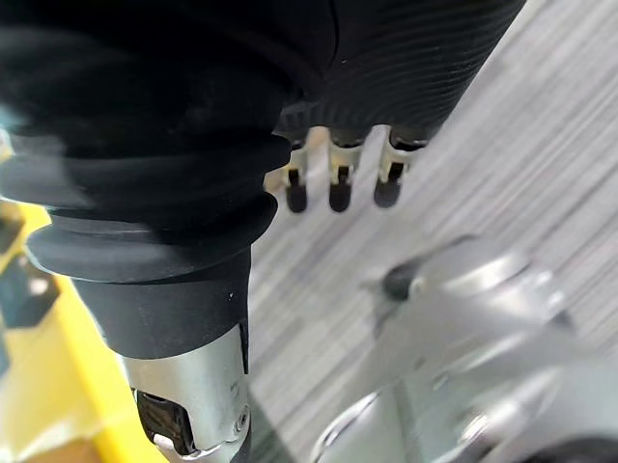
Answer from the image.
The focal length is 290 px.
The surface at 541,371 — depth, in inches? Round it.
6 inches.

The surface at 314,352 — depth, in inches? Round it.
23 inches.

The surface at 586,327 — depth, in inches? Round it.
18 inches.

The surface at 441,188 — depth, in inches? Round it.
21 inches.

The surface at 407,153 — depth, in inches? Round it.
7 inches.

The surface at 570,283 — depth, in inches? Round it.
18 inches.

